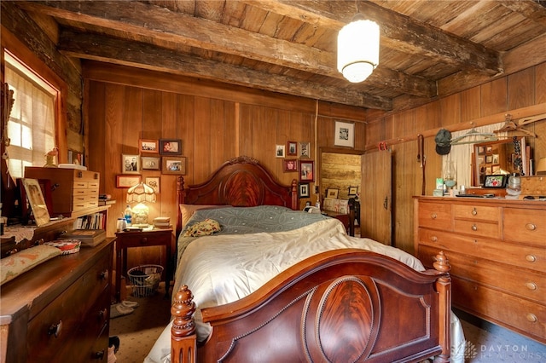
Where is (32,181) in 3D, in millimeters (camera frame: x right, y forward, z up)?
(-1282, 1334, -2)

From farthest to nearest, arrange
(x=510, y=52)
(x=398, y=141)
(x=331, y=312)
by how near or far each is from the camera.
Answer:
(x=398, y=141), (x=510, y=52), (x=331, y=312)

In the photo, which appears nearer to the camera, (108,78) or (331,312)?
(331,312)

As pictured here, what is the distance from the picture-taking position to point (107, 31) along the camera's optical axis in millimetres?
2414

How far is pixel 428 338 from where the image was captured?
1.50 m

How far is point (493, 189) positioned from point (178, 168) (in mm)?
3584

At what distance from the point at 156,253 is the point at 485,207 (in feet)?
11.6

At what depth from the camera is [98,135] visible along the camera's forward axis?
2949 mm

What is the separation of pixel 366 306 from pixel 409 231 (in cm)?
282

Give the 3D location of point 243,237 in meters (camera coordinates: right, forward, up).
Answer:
(-0.26, 2.17, -0.49)

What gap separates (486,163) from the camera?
2.76 m

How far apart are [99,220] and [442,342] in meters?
2.95

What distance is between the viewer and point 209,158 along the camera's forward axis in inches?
134

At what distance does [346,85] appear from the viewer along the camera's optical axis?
361 centimetres

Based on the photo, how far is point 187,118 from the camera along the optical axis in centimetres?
331

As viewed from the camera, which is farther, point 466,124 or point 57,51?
point 466,124

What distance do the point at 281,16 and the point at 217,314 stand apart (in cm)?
224

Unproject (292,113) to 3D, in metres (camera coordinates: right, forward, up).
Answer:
(0.30, 3.92, 1.06)

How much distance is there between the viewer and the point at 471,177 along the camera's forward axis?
114 inches

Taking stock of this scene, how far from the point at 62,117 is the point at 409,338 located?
10.7 feet

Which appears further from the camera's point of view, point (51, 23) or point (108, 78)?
point (108, 78)

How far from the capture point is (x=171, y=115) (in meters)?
3.24

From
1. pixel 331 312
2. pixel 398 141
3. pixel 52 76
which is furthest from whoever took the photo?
pixel 398 141
